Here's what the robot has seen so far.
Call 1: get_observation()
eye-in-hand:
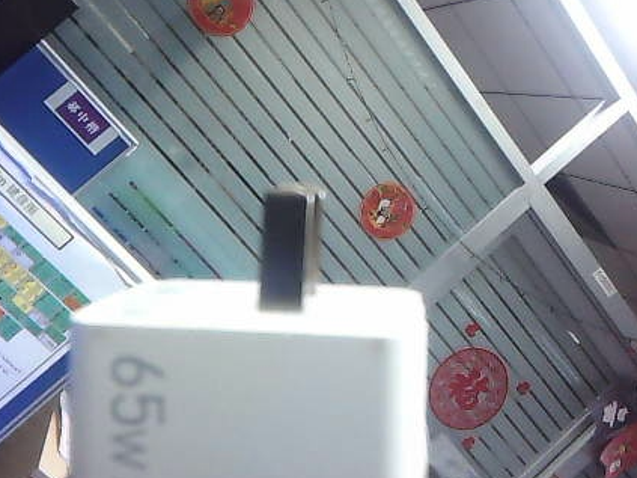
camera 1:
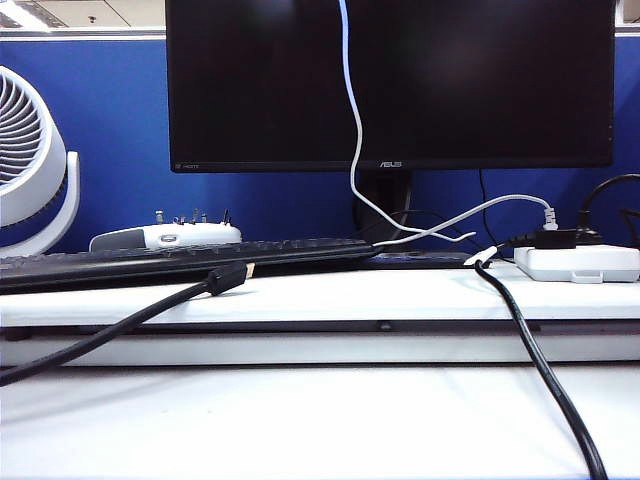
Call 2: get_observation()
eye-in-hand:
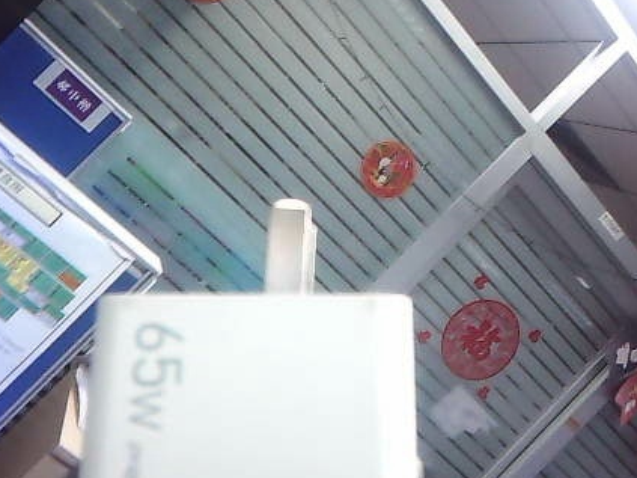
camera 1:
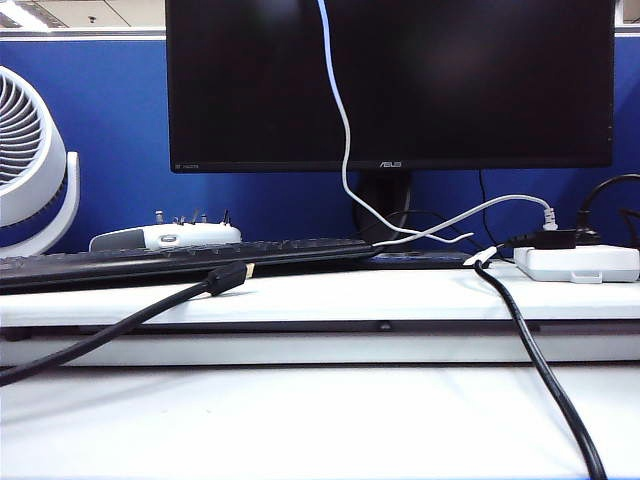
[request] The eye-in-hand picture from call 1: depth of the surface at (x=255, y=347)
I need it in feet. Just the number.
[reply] 0.3
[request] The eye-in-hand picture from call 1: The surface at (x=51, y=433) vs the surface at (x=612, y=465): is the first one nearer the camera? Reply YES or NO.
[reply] YES
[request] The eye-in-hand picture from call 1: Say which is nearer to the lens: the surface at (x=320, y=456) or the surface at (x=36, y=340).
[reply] surface at (x=320, y=456)
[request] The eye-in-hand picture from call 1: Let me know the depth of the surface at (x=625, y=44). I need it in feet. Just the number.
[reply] 7.9
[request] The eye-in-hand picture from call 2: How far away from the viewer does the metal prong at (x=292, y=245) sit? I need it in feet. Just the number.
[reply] 0.4
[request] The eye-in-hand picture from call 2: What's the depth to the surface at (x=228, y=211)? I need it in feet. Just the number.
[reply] 6.2
